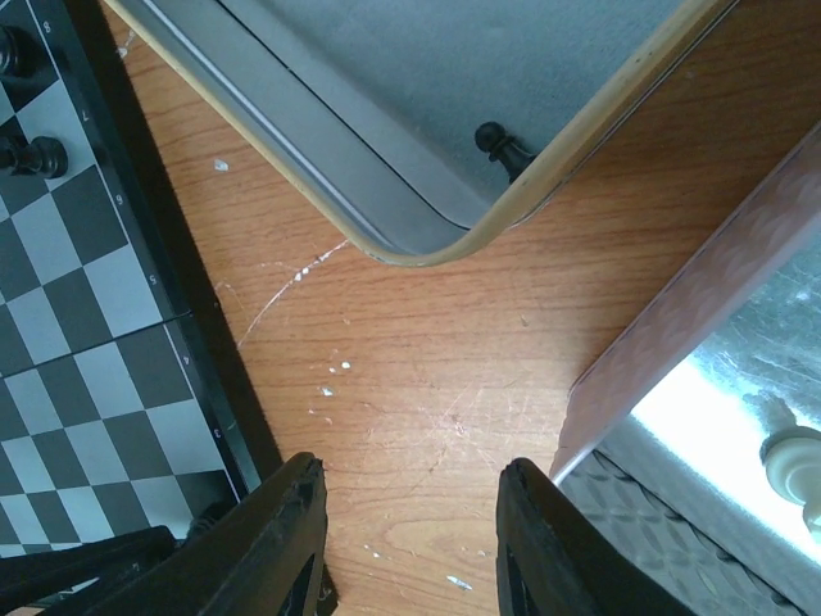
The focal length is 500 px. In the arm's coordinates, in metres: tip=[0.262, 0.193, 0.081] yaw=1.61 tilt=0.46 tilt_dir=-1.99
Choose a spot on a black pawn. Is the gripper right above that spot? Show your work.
Black pawn: at (494, 141)
Spot straight below the gripper: (509, 350)
Gap right in the image ≈ -0.003 m
Gap up in the image ≈ 0.062 m
Image right, in the arm's axes = (cos(yaw), sin(yaw)) = (cos(1.61), sin(1.61)) = (-0.039, 0.999)
Image up, in the arm's axes = (-sin(yaw), cos(yaw)) = (-0.999, -0.039)
Move = gap right * image right + gap up * image up = -0.003 * (-0.039, 0.999) + 0.062 * (-0.999, -0.039) = (-0.062, -0.005) m
Goal = tip + move = (0.262, 0.193) + (-0.062, -0.005) = (0.200, 0.188) m
Length of the move = sqrt((-0.062)^2 + (-0.005)^2) = 0.062 m
Lined up (within 0.02 m)? 0.062 >= 0.02, so no
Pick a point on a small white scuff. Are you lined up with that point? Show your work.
Small white scuff: at (323, 257)
Spot straight below the gripper: (509, 350)
Gap right in the image ≈ -0.066 m
Gap up in the image ≈ 0.026 m
Image right, in the arm's axes = (cos(yaw), sin(yaw)) = (cos(1.61), sin(1.61)) = (-0.039, 0.999)
Image up, in the arm's axes = (-sin(yaw), cos(yaw)) = (-0.999, -0.039)
Move = gap right * image right + gap up * image up = -0.066 * (-0.039, 0.999) + 0.026 * (-0.999, -0.039) = (-0.023, -0.067) m
Goal = tip + move = (0.262, 0.193) + (-0.023, -0.067) = (0.239, 0.126) m
Length of the move = sqrt((-0.023)^2 + (-0.067)^2) = 0.071 m
Lined up (within 0.02 m)? 0.071 >= 0.02, so no
